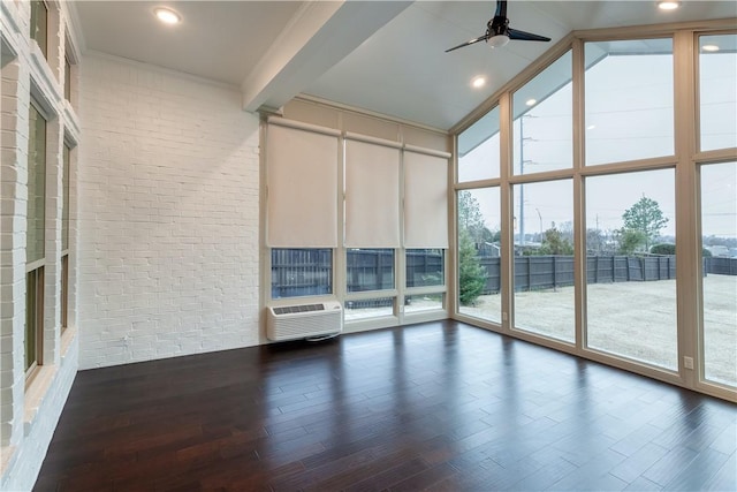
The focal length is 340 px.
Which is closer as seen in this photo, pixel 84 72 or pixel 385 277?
pixel 84 72

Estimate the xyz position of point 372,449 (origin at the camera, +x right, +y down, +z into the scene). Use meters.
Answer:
(0.03, 1.30, 2.20)

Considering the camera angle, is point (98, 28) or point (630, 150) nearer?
point (98, 28)

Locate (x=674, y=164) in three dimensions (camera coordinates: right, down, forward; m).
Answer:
(2.98, -0.80, 3.35)

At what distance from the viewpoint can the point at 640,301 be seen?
12.2 ft

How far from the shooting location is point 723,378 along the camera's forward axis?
10.0 ft

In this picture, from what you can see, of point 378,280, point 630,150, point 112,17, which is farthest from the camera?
point 378,280

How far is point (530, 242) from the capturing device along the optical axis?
4.73 meters

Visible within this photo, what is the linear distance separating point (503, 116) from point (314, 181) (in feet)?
9.30

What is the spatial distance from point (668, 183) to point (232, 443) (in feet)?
14.8

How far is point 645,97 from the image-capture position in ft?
11.9

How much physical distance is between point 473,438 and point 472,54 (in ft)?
13.4

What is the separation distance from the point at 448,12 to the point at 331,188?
238 cm

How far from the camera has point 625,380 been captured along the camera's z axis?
10.9 ft

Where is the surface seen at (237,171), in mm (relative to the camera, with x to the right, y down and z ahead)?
(-1567, -898, 4117)

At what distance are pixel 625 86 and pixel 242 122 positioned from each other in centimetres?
438

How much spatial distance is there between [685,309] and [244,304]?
4.63 meters

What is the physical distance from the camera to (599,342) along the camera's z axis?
393 cm

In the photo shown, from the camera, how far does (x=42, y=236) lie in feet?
7.24

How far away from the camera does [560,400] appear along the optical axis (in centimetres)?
287

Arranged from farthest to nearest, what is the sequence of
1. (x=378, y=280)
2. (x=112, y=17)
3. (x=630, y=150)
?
(x=378, y=280)
(x=630, y=150)
(x=112, y=17)

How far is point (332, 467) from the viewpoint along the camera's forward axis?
2.04m
